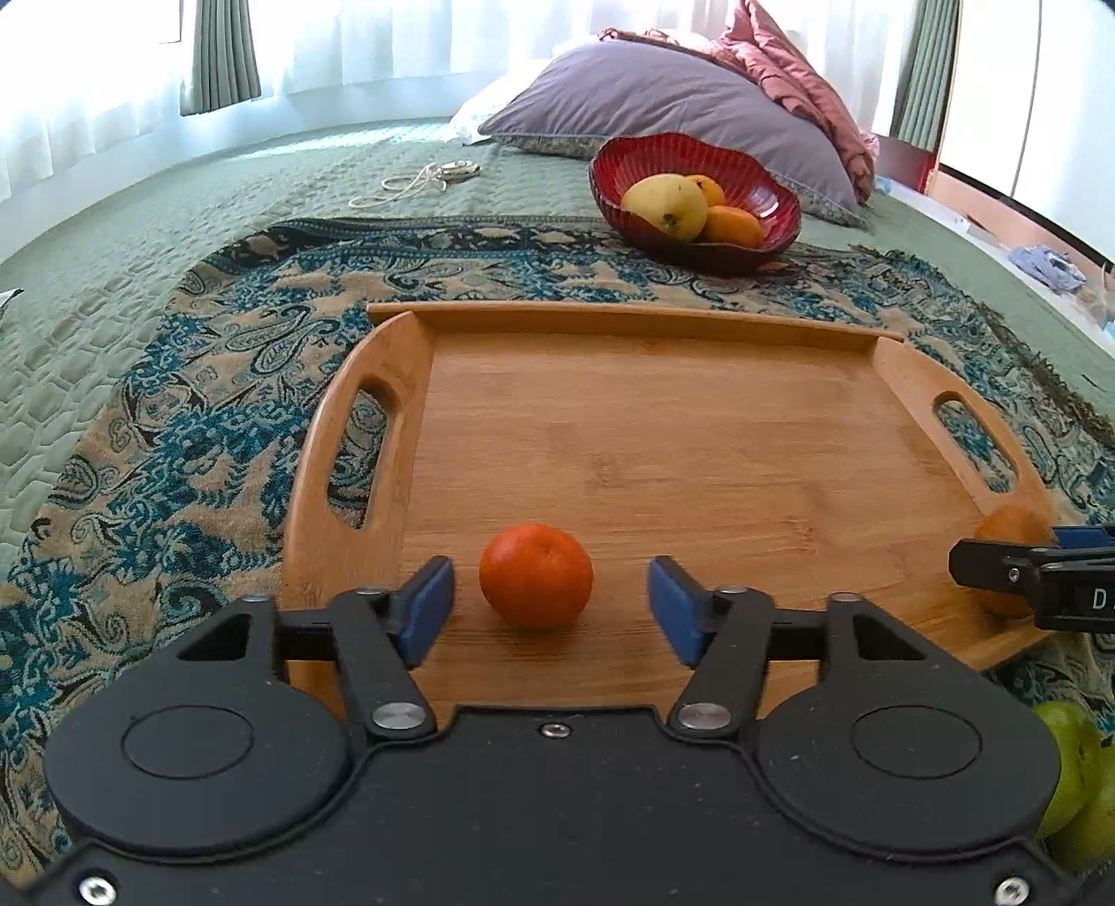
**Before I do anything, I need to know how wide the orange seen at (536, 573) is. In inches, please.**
1.4

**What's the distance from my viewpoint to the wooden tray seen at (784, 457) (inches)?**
9.2

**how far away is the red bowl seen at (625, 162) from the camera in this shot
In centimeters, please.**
47.3

